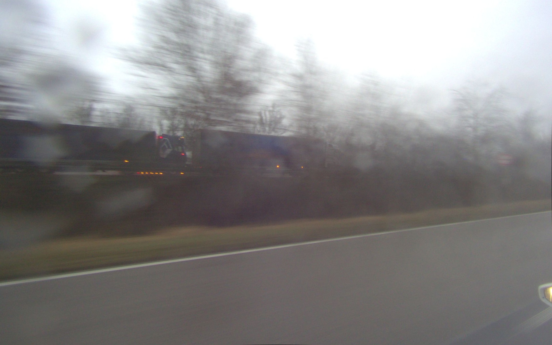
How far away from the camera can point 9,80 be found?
8.75 meters

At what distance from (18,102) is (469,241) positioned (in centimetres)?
1318

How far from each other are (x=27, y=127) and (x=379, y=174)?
52.2 ft

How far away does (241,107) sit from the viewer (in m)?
11.3

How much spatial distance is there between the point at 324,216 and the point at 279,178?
291 cm

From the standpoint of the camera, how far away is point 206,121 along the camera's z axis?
10066 millimetres

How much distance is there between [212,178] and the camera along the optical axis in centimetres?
1083

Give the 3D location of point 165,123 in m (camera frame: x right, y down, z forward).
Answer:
(-5.36, -2.33, 13.43)

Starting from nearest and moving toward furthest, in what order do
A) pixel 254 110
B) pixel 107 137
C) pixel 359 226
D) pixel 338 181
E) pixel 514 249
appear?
1. pixel 514 249
2. pixel 359 226
3. pixel 107 137
4. pixel 254 110
5. pixel 338 181

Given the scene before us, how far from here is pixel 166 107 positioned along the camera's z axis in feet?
42.0

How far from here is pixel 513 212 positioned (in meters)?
11.8

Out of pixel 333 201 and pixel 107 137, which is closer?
pixel 107 137

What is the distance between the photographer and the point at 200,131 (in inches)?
445

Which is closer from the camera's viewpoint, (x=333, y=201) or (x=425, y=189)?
(x=333, y=201)

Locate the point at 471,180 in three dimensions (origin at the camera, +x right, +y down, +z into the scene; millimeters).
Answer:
(12709, 385, 18613)

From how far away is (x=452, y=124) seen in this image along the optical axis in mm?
19571

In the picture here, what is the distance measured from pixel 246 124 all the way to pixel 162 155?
369cm

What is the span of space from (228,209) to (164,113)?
5.10m

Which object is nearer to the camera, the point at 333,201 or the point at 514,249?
the point at 514,249

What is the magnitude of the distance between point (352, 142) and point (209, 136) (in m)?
8.64

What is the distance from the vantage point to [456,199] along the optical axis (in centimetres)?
1739

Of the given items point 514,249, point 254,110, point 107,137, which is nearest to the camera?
point 514,249

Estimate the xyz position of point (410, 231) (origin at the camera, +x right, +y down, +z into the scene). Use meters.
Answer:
(3.56, 1.48, 7.62)
